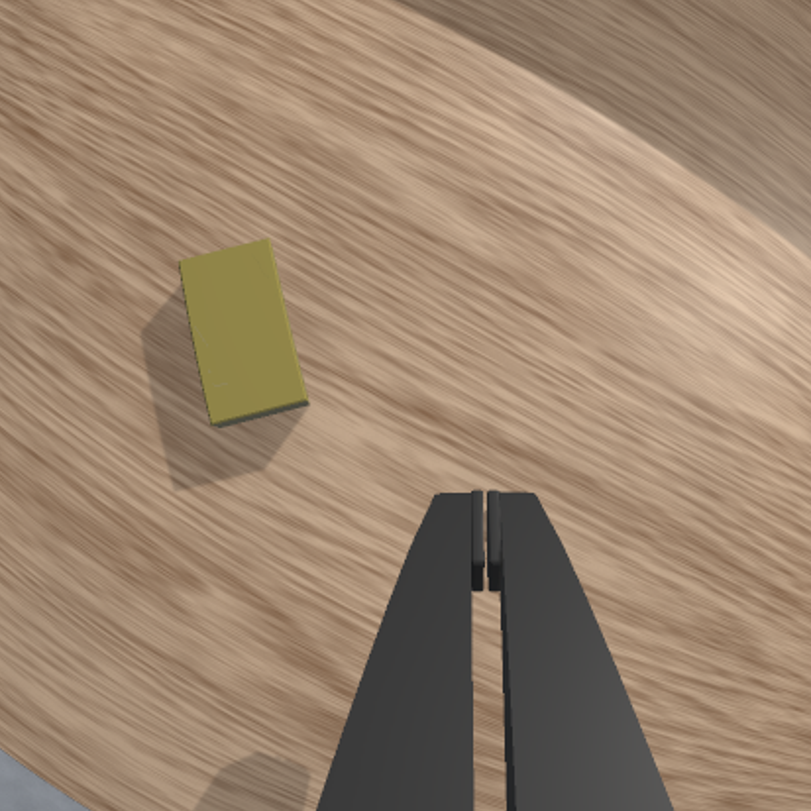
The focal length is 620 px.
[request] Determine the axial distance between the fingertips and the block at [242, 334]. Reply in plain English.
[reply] The fingertips would come level with the block at [242, 334] after a forward move of 49 millimeters.
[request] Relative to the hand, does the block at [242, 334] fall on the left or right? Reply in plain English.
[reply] Relative to the end effector, the block at [242, 334] falls on the left.
